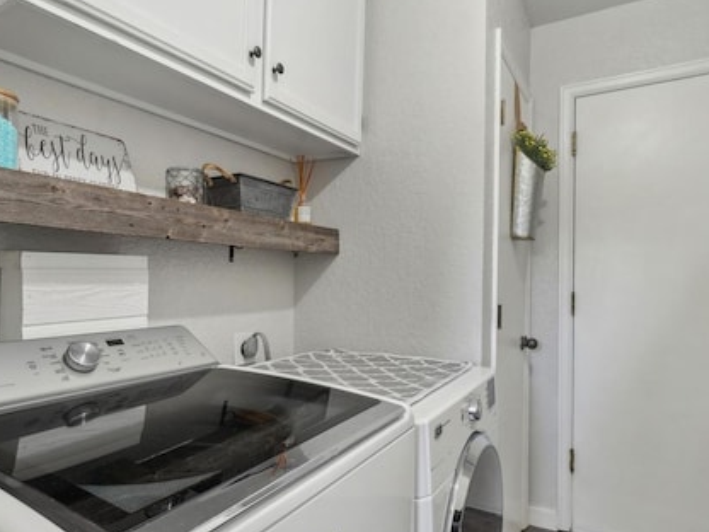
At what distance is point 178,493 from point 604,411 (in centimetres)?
226

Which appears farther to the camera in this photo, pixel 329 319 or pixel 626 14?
pixel 626 14

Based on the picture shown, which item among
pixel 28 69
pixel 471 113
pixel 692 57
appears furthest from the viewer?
pixel 692 57

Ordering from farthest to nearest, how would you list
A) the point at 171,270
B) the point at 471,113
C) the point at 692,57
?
the point at 692,57 > the point at 471,113 > the point at 171,270

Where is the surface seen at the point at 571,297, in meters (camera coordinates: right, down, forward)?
(1.06, 0.16, 2.42)

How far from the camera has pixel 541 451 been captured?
2.41 meters

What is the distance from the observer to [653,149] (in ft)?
7.51

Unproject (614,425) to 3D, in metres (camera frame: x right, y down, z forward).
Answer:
(1.22, 0.75, 2.30)

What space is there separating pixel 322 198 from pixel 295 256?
0.87ft

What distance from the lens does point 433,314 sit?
175 cm

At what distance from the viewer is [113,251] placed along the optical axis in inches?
49.5

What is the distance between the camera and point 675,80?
226cm

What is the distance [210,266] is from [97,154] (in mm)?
493

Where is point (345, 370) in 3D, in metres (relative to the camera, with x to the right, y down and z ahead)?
(-0.03, 0.32, 1.45)

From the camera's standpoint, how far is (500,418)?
1792mm

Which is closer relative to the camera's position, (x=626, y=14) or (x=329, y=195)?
(x=329, y=195)

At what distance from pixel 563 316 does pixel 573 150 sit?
81cm

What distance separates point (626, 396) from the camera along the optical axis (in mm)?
2282

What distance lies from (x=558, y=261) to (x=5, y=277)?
7.45 ft

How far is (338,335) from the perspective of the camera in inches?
74.5

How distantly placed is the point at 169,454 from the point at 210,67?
0.89m

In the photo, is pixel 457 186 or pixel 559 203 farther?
pixel 559 203

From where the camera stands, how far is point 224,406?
1.00m
